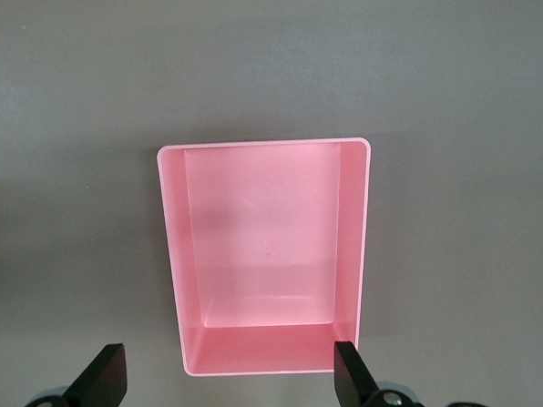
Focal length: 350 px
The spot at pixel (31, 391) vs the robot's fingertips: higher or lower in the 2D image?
lower

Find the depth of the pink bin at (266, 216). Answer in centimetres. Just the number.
52.4

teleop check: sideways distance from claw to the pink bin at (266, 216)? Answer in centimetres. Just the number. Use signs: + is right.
3.3

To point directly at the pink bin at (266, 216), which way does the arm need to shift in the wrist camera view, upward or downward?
up

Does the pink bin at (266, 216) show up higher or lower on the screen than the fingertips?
higher

